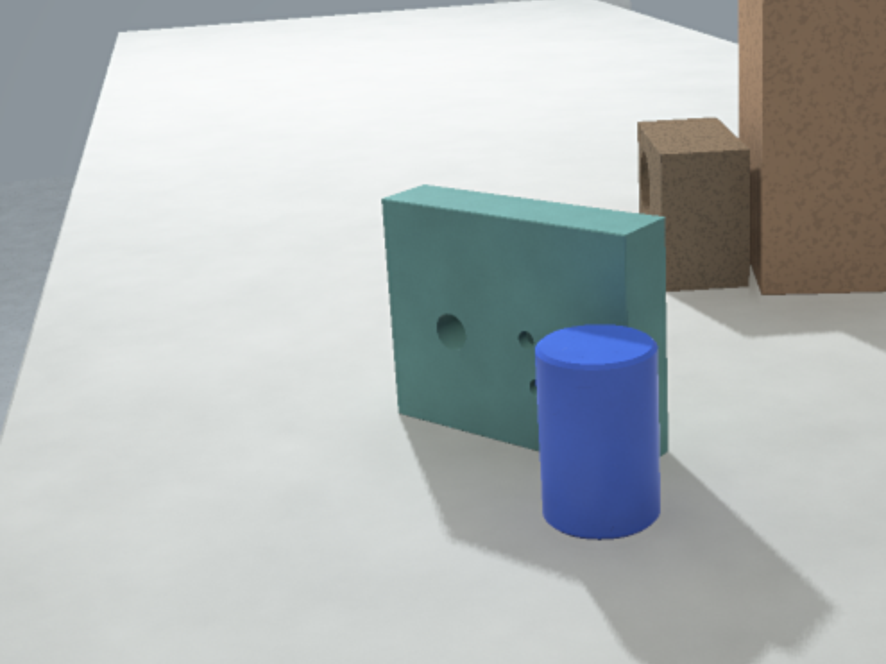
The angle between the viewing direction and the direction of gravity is 70 deg.
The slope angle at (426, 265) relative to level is 90 deg.
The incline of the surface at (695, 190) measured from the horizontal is 90 deg.
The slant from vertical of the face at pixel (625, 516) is 0 deg.
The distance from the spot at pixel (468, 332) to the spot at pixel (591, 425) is 3.9 inches.
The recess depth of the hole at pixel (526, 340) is 0.2 inches.
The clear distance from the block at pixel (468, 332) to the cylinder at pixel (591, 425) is 0.4 inches.
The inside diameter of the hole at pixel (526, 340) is 0.3 inches.
